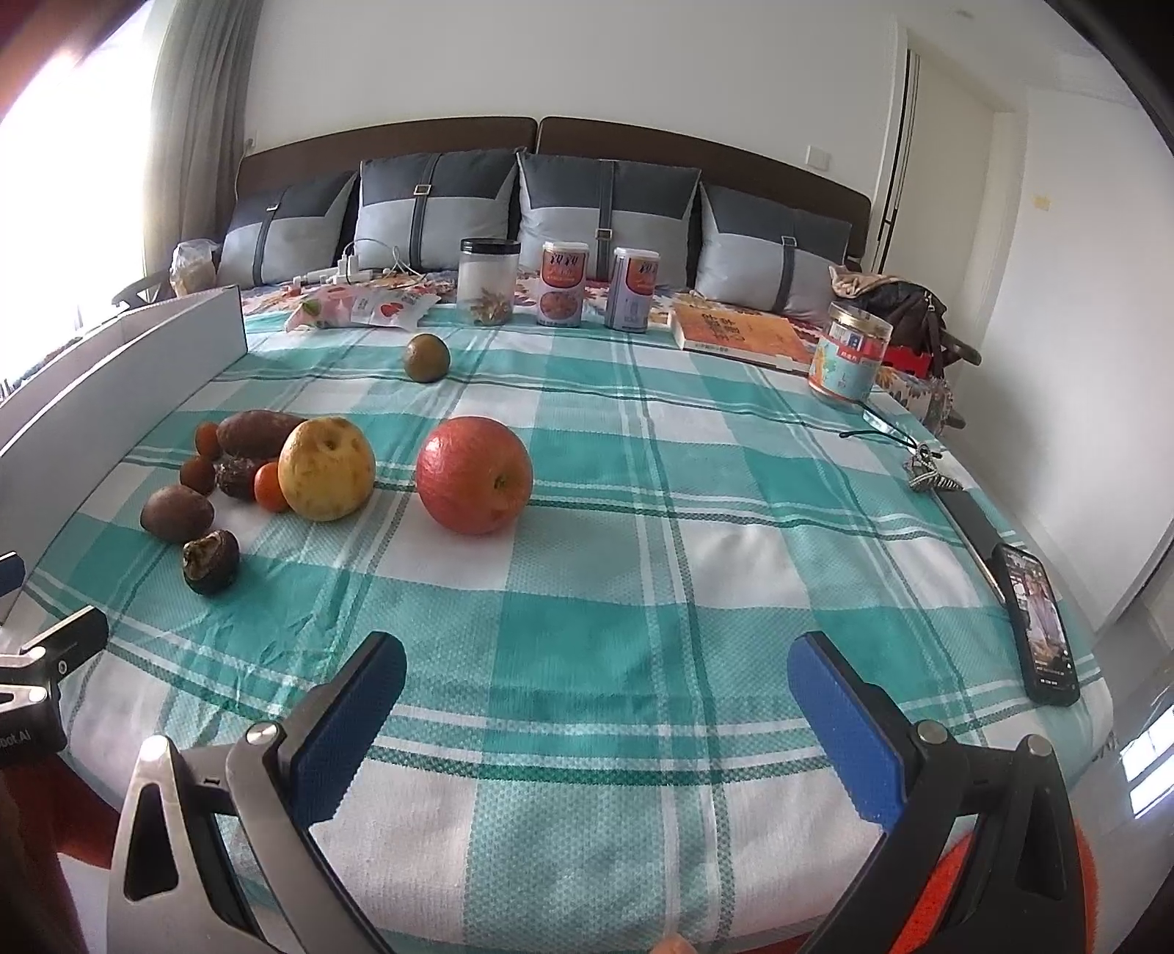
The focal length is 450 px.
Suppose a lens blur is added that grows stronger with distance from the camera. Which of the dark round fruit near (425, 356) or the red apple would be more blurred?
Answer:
The dark round fruit.
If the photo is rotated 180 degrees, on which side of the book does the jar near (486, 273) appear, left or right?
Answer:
Right.
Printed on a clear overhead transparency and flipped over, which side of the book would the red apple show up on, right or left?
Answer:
Right.
